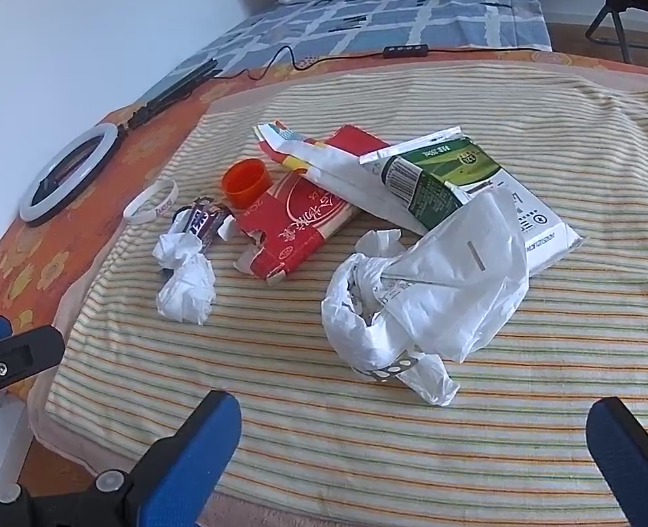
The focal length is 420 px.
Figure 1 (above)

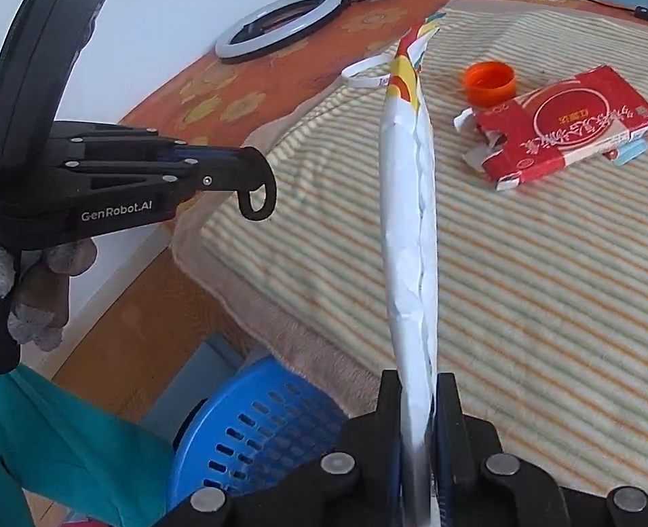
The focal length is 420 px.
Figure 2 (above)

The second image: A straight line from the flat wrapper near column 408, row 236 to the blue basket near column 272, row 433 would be 34.1 centimeters long.
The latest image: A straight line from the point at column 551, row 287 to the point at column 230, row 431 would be 29.0 centimeters long.
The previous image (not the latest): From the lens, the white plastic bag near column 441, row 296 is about 20.8 centimeters away.
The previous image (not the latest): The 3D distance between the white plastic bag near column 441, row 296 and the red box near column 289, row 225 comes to 15.0 centimeters.
